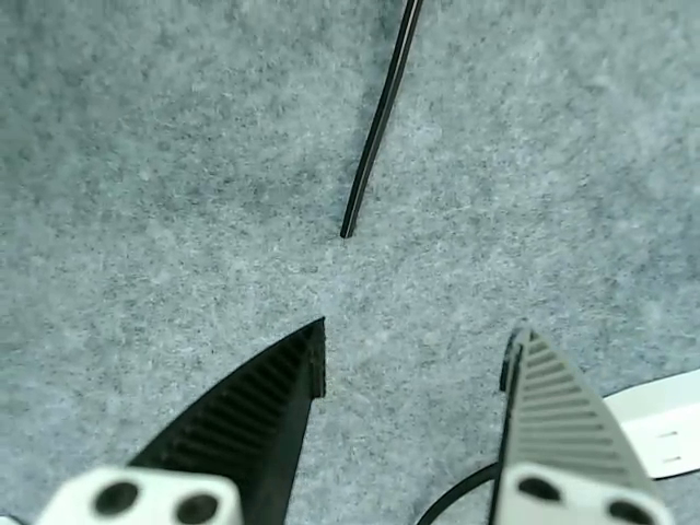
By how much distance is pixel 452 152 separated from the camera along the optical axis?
0.149 metres

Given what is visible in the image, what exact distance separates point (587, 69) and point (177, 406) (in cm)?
18.3

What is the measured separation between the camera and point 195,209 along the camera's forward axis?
15.8 cm

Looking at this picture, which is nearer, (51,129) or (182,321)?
(51,129)

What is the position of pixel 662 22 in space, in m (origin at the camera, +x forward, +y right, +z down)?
(0.133, 0.084, -0.065)

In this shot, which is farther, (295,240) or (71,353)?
(71,353)

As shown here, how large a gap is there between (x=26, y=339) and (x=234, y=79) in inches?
4.92

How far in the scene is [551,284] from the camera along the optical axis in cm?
16.9

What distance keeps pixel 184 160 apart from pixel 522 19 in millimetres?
104

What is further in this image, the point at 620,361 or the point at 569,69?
the point at 620,361

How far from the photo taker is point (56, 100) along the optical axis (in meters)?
0.144

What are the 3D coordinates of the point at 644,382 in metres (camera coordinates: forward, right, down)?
(0.187, 0.111, 0.045)

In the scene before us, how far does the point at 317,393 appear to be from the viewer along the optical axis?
0.409 ft

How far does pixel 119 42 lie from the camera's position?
13.7 centimetres

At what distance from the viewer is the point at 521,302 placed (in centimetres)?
17.2

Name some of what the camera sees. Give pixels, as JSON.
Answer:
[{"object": "curved black cable", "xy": [453, 499]}]

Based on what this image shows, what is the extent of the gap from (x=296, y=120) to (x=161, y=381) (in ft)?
0.371

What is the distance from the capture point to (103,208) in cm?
15.9
